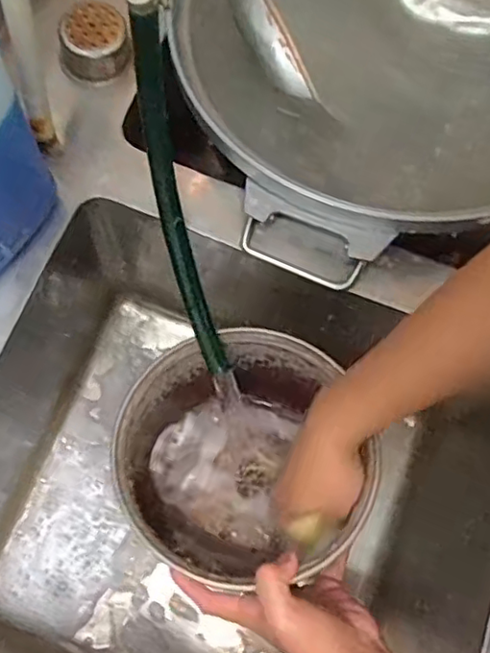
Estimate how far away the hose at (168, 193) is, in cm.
52.0
